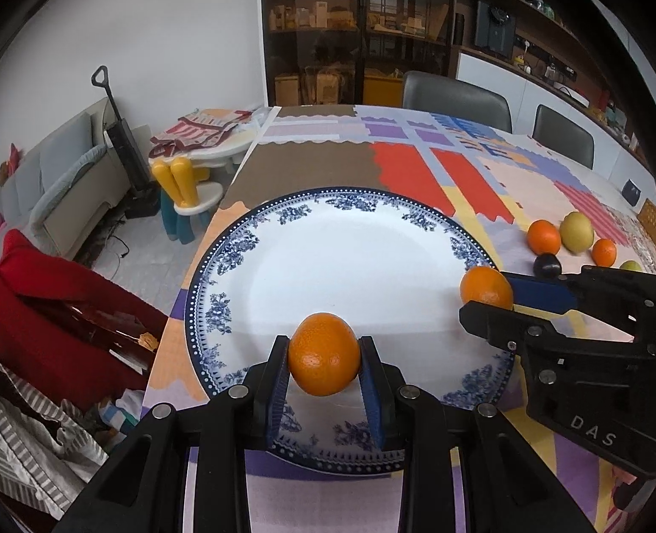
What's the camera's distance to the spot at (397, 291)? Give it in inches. 7 inches
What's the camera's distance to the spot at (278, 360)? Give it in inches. 4 inches
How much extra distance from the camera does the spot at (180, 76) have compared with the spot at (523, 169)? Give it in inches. 27 inches
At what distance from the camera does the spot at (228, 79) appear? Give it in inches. 44 inches
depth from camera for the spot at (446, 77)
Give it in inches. 21 inches
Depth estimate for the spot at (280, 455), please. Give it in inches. 4 inches
